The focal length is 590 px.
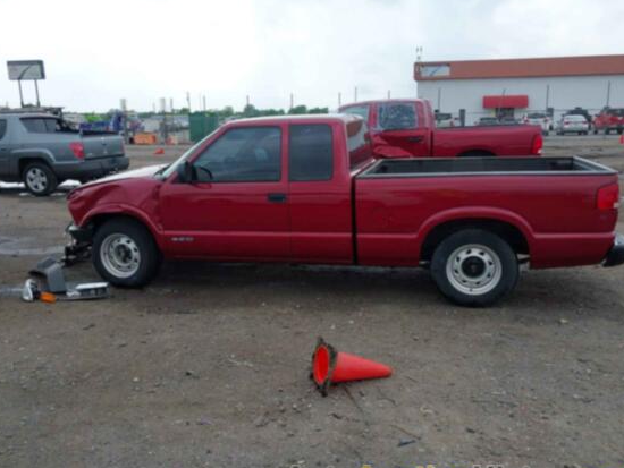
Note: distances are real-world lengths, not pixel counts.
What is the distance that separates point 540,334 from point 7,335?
4.49 m

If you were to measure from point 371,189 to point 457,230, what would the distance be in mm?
882

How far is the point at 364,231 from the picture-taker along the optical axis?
18.1ft

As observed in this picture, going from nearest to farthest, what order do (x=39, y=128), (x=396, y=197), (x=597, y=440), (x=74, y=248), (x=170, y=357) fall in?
(x=597, y=440), (x=170, y=357), (x=396, y=197), (x=74, y=248), (x=39, y=128)

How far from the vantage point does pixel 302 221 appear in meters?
5.61

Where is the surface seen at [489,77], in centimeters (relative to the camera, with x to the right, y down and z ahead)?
(1653, -1457, 5559)

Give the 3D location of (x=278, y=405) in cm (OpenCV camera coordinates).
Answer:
(-22, 111, 383)

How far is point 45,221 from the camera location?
397 inches

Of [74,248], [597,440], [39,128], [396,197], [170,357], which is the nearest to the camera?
[597,440]

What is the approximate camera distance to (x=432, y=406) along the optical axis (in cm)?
379

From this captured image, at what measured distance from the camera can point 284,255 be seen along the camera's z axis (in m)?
5.75

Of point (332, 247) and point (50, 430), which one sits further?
point (332, 247)

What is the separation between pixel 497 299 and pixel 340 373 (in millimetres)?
2081

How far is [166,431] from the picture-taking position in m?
3.54

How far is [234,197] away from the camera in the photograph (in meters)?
5.73

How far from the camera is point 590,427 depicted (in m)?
3.52

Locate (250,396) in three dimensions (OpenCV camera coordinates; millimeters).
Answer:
(-414, 1086, 3954)

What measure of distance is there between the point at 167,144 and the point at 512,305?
30910mm

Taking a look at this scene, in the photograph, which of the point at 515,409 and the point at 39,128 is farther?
the point at 39,128

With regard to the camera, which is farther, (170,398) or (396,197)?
(396,197)

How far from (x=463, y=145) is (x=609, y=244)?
207 inches

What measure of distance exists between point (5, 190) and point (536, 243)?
1308cm

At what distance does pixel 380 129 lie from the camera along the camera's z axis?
10.7 m
